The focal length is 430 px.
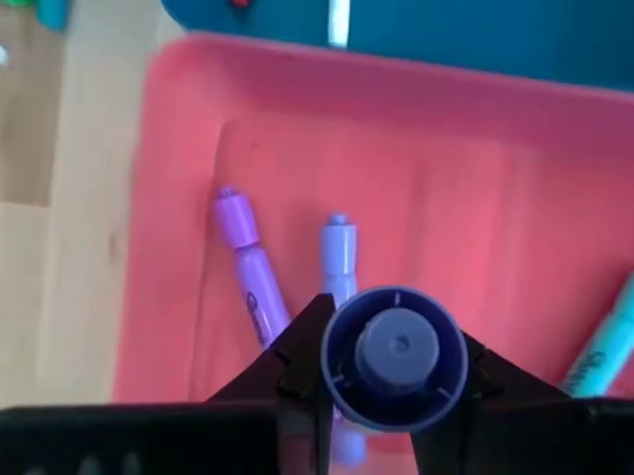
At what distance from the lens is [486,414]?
0.054m

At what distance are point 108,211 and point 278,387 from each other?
0.599 feet

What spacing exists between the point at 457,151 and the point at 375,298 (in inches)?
6.06

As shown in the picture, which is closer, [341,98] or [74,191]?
[341,98]

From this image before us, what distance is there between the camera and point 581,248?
210 millimetres

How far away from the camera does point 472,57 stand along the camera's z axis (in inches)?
8.07

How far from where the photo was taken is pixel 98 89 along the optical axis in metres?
0.209

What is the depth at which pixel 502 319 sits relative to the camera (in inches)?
8.40

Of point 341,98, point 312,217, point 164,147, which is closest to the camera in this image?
point 164,147

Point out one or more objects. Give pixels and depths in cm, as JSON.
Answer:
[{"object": "pink rectangular plastic tray", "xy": [490, 173], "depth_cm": 20.8}, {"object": "short purple plastic marker", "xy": [396, 356], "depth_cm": 6.7}]

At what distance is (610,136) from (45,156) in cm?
26.2

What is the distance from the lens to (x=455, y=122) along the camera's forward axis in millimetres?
197

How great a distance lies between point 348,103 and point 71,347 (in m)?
0.183

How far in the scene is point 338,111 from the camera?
203 mm

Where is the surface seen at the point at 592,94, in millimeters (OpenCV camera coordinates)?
(93, -48, 140)

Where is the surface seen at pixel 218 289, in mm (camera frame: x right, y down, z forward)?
(-49, 26, 215)

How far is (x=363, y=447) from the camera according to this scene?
21.3cm

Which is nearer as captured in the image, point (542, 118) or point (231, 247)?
point (542, 118)
